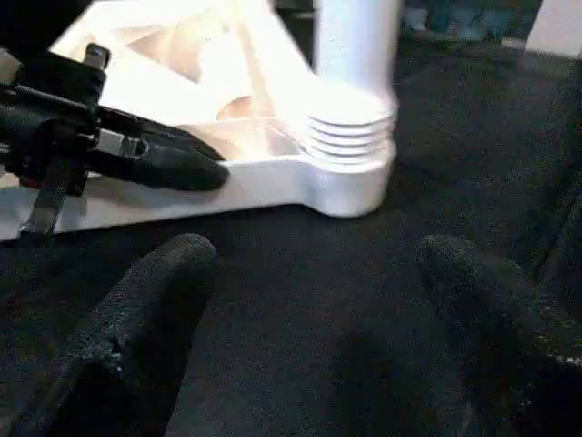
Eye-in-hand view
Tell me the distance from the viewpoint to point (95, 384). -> It's 2.4 in away.
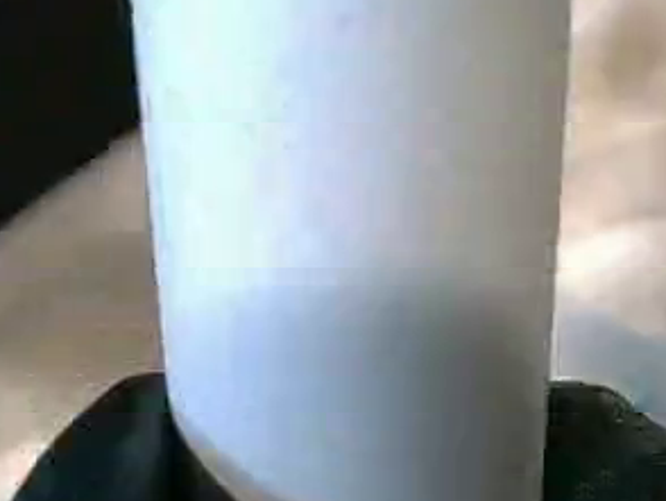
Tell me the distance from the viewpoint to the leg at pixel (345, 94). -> It's 2.9 in away.
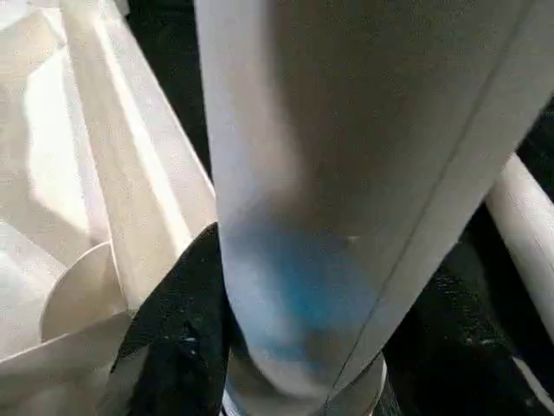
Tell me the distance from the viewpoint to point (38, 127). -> It's 12.1 in away.
